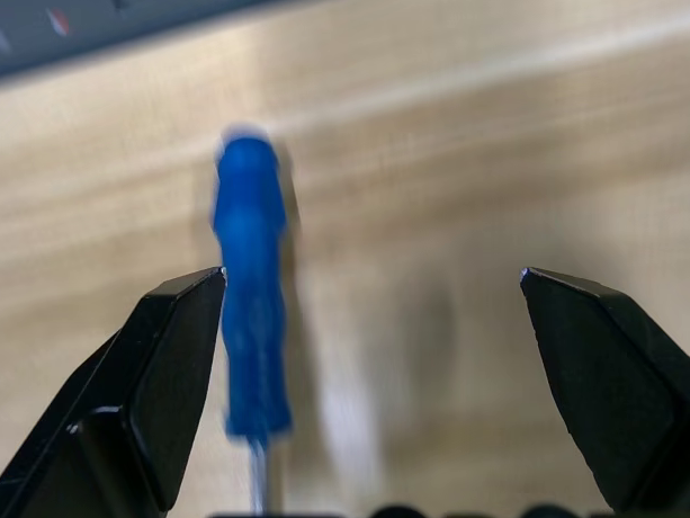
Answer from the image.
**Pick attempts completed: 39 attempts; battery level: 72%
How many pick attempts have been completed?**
39 pick attempts have been completed.

**If I drew a straight line from the blue-handled screwdriver at 249,327 to the surface at 453,251, how long would it be? Round it.**
0.07 metres.

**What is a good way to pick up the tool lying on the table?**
Grip it around the handle.

**I need to know if the blue-handled screwdriver at 249,327 is closer than 0.068 metres to the camera. (Y/N)**
N.

**Could you estimate how far the surface at 277,342 is from the camera? Round it.**
0.13 metres.

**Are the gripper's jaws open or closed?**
The gripper is open, with a wide gap between its jaws.

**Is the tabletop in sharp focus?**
No, the tabletop looks blurry, while the gripper's jaws are sharper.

